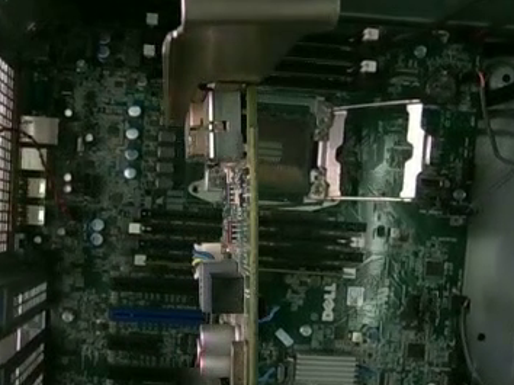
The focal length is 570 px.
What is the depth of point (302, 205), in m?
0.390
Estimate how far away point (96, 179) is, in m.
0.390
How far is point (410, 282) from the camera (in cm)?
39.6
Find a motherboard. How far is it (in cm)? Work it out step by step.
Location: (349, 252)
Edges: (32, 254), (463, 259)
Size in pixels = √((463 - 32)² + (259 - 254)²) = 431 px
Physical size ≈ 29.7 cm
Depth = focal length · physical size / size in pixels = 570 · 29.7 / 431 = 39.3 cm
